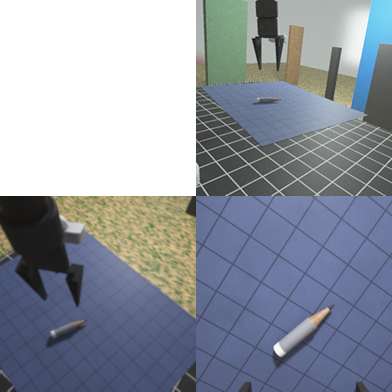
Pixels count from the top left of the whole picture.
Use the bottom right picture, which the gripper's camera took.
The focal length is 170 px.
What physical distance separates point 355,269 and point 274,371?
0.174 m

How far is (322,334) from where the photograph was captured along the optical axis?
0.228m

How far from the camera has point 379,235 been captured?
0.677ft

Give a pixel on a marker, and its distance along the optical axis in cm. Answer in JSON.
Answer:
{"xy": [300, 332], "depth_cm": 20.9}

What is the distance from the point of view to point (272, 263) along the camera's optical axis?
0.210 m

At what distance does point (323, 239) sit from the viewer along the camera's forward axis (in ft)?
0.676

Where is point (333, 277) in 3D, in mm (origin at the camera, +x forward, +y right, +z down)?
(215, 49, -20)

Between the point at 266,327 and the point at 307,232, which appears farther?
the point at 266,327

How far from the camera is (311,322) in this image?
8.17 inches

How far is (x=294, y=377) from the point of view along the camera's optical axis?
23.9cm

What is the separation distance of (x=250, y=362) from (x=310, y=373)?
83mm

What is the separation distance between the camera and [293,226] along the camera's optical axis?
20.3 cm

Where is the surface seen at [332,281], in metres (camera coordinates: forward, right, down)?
(0.216, 0.049, -0.015)

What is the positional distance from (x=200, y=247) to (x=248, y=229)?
5.9cm

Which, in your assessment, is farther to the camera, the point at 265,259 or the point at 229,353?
the point at 229,353

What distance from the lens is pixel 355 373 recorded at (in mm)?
241

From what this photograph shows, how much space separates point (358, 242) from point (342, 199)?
54mm
